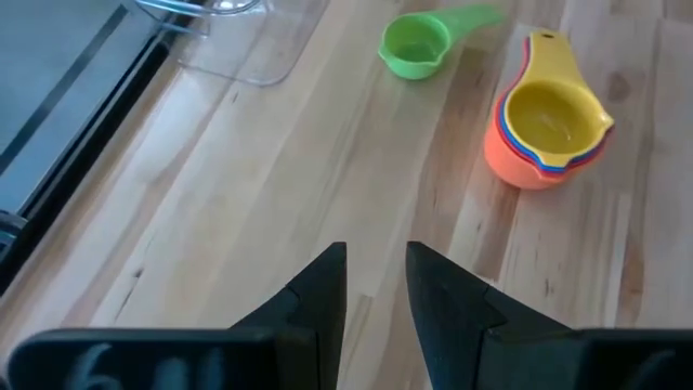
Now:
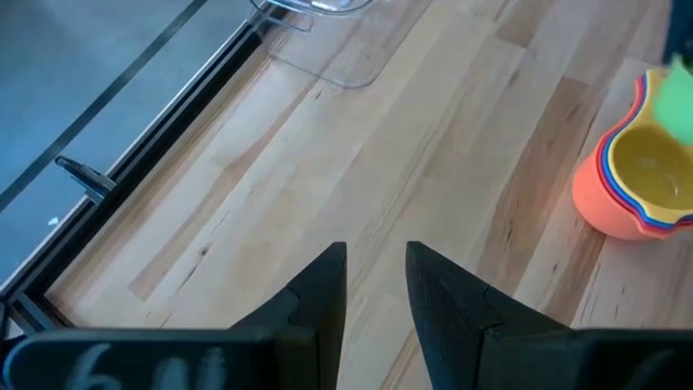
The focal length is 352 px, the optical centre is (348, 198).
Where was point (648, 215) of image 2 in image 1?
[543, 162]
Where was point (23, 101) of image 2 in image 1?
out of view
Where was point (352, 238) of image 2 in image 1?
[288, 233]
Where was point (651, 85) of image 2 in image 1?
[534, 44]
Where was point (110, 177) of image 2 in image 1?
[21, 214]
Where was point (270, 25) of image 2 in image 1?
[175, 34]
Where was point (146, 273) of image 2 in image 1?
[79, 307]
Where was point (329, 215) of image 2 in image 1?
[261, 213]
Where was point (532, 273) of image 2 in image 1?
[459, 235]
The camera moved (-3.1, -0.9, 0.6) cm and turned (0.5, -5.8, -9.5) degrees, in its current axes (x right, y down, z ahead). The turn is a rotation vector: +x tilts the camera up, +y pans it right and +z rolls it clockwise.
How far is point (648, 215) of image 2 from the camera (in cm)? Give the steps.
Match in image 1: (543, 162)
Lens distortion: small
Corrected for the turn = (543, 162) rotated by (-0.5, 5.8, 9.5) degrees = (596, 201)
Parallax in x = 596 - 648 = -52 px
Pixels from centre = 596 - 348 = 248 px
Depth = (focal length * move right - pixels from centre * move ahead) / parallax = (352 * (-3.1) - 248 * 0.6) / (-52) = (-1091.2 - 148.8) / (-52) = -1240 / (-52) = 23.8 cm
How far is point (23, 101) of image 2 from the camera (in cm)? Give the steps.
Match in image 1: out of view, so can't triangulate
Depth: about 170.0 cm
